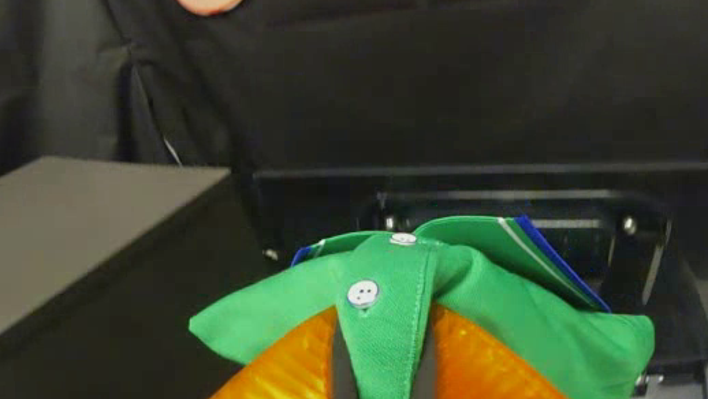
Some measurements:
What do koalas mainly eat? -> Koalas mainly eat eucalyptus leaves.
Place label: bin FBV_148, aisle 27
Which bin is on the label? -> The label says bin FBV_148.
From where this photo was taken, how far away is the point located at column 44, row 258, in m? Just the number. -> 0.29
The spot at column 431, row 133 is how far from the camera, in m? Just the number. -> 0.80
What is the Euclidean distance between the spot at column 317, row 372 and the point located at column 44, row 258, in m? Just the number. -> 0.29
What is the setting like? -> A dark area with black fabric behind
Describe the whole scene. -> A green cloth item, which looks like a collared shirt, is held between two shiny orange gripper fingers. Behind it are black fabric and a black surface with a recessed frame and metal fasteners. A dark boxy shape with a grey top is on the left.
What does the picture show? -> A gripper with orange fingers holds a green piece of fabric with white buttons and blue-and-white trim in front of a dark background.
